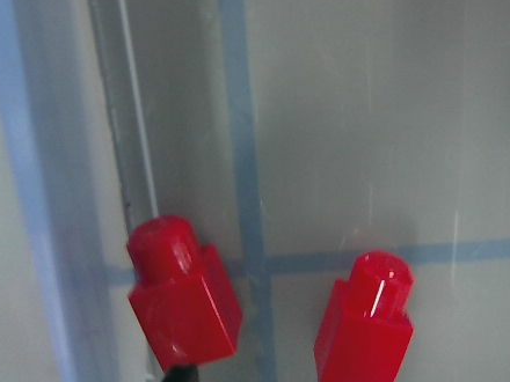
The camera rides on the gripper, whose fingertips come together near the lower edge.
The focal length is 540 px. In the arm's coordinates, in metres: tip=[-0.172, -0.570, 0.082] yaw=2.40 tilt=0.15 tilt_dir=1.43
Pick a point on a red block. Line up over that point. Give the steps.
Red block: pixel (365, 333)
Going straight down, the gripper lands at: (330, 261)
Error right in the image ≈ 0.011 m
Error up in the image ≈ -0.016 m
Image right, in the arm's axes = (cos(yaw), sin(yaw)) = (cos(2.40), sin(2.40)) = (-0.737, 0.675)
Image up, in the arm's axes = (-sin(yaw), cos(yaw)) = (-0.675, -0.737)
Move = error right × image right + error up × image up = 0.011 × (-0.737, 0.675) + (-0.016) × (-0.675, -0.737) = (0.003, 0.019) m
Target = tip + move = (-0.172, -0.570) + (0.003, 0.019) = (-0.169, -0.551) m
Distance to move = √(0.003² + 0.019²) = 0.019 m
Lined up already (within 0.02 m)? 0.019 < 0.02, so yes
